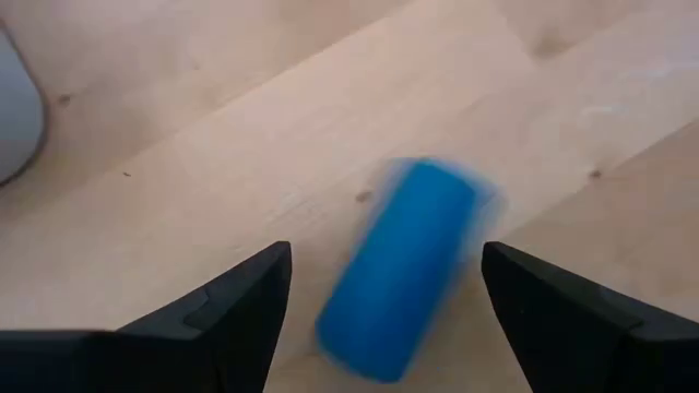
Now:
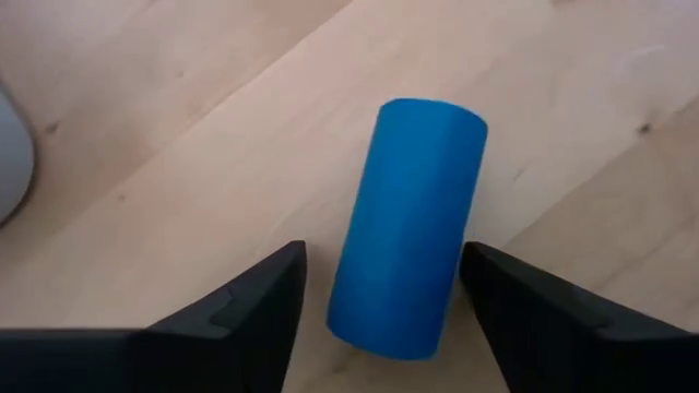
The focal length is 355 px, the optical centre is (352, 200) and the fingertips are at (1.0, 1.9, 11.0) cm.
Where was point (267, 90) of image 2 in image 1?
[277, 94]
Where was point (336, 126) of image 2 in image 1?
[337, 136]
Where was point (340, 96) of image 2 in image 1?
[343, 111]
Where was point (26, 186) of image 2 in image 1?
[33, 150]
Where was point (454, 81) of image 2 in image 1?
[443, 113]
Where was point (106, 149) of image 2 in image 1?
[115, 126]
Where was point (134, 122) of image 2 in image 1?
[146, 106]
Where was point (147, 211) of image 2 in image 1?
[149, 189]
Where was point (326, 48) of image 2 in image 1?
[336, 67]
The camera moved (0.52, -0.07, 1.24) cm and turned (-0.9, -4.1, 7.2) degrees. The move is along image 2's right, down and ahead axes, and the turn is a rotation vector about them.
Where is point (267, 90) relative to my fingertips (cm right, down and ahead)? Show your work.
Match in image 1: (277, 94)
Lens distortion: small
Without the rotation = (277, 94) rotated by (0.9, 4.1, -7.2) degrees = (290, 98)
Shift in x = 290 - 267 = 23 px
Pixels from centre = 290 - 352 = -62 px
Depth = (focal length * move right - pixels from centre * move ahead) / shift = (355 * 0.52 - (-62) * 1.24) / 23 = (184.6 - (-76.88)) / 23 = 261.48 / 23 = 11.4 cm
Right of the camera = (x - centre x) * depth / focal length = (267 - 352) * 11.4 / 355 = -2.7 cm
Down from the camera = (y - centre y) * depth / focal length = (90 - 200) * 11.4 / 355 = -3.5 cm
From the fingertips = (right, down, depth) - fingertips = (-2.7, -3.5, 11.4) - (1.0, 1.9, 11.0) = (-3.7, -5.4, 0.4) cm
Between the fingers? no
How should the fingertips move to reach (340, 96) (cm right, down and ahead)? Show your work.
Match in image 1: (343, 111)
Lens distortion: small
Without the rotation = (343, 111) rotated by (0.9, 4.1, -7.2) degrees = (357, 105)
Shift in x = 357 - 340 = 17 px
Pixels from centre = 357 - 352 = 5 px
Depth = (focal length * move right - pixels from centre * move ahead) / shift = (355 * 0.52 - 5 * 1.24) / 17 = (184.6 - 6.2) / 17 = 178.4 / 17 = 10.5 cm
Right of the camera = (x - centre x) * depth / focal length = (340 - 352) * 10.5 / 355 = -0.4 cm
Down from the camera = (y - centre y) * depth / focal length = (96 - 200) * 10.5 / 355 = -3.1 cm
From the fingertips = (right, down, depth) - fingertips = (-0.4, -3.1, 10.5) - (1.0, 1.9, 11.0) = (-1.4, -5.0, -0.5) cm
Between the fingers? no
